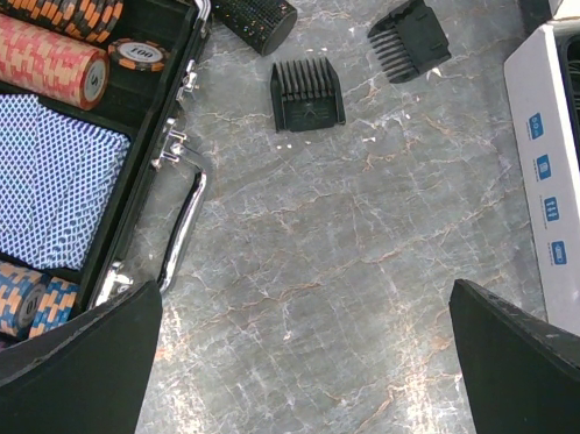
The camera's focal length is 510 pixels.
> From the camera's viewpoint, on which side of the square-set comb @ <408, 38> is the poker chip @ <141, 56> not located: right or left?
right
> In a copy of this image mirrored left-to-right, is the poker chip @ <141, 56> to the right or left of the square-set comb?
right
